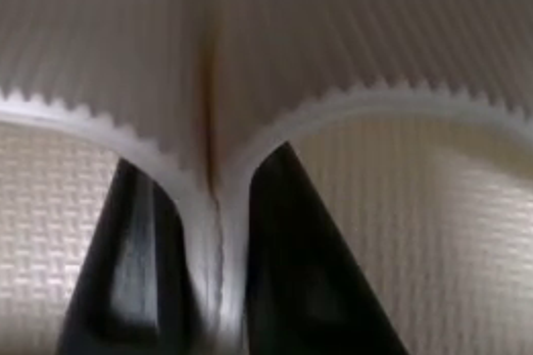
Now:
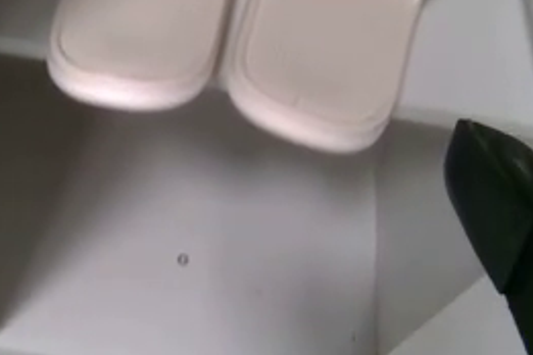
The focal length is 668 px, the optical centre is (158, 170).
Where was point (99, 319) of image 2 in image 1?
out of view
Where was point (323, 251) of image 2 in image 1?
out of view
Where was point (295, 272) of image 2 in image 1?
out of view
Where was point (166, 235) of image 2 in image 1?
out of view
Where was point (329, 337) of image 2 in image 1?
out of view
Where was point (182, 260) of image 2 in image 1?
out of view
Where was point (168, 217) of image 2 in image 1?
out of view
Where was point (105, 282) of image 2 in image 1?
out of view
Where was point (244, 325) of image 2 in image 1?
out of view
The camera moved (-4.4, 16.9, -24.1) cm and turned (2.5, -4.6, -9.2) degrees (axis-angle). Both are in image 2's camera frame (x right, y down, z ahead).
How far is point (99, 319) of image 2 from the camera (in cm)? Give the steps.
Match in image 1: out of view, so can't triangulate
Depth ≈ 52.1 cm
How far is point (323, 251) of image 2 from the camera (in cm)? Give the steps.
Match in image 1: out of view, so can't triangulate
Depth ≈ 55.3 cm
